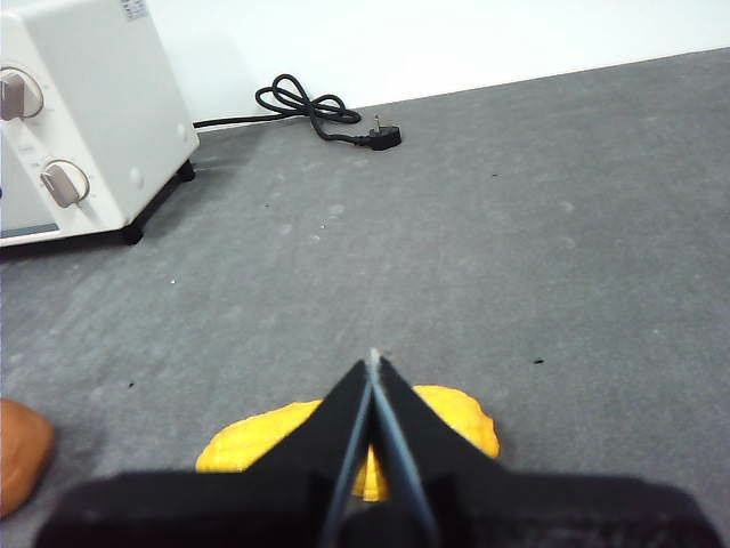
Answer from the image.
- depth of point 582,513: 5.3 centimetres
- distance camera to point 307,130: 69.0 centimetres
- Distance (point 211,362, point 307,130): 43.8 centimetres
- more remote of point 517,43 and point 211,362: point 517,43
- distance from point 457,142 to point 295,405: 40.5 centimetres
- distant one of point 120,61, point 295,405: point 120,61
- point 120,61 to point 517,43 straight line: 47.9 centimetres
